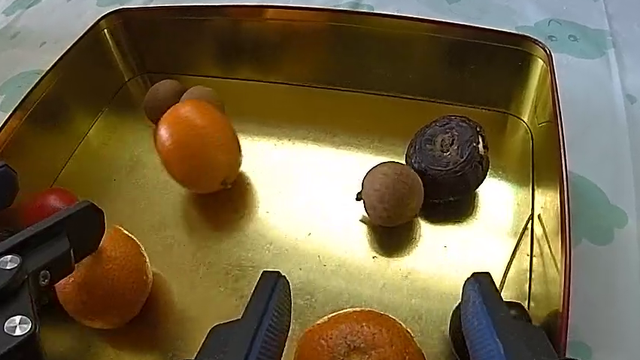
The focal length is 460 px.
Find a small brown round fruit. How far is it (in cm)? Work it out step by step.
Position in the image: (392, 188)
Endpoints: (375, 165), (407, 221)
Span in pixels = √((407 − 375)² + (221 − 165)²) = 64 px
Real span ≈ 2.5 cm
Distance from the camera = focal length × real span / span in pixels = 460 × 2.5 / 64 = 18.0 cm
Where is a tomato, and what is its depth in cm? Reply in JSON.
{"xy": [32, 209], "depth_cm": 16.1}
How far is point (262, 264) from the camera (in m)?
0.178
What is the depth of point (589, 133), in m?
0.219
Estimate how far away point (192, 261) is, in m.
0.179
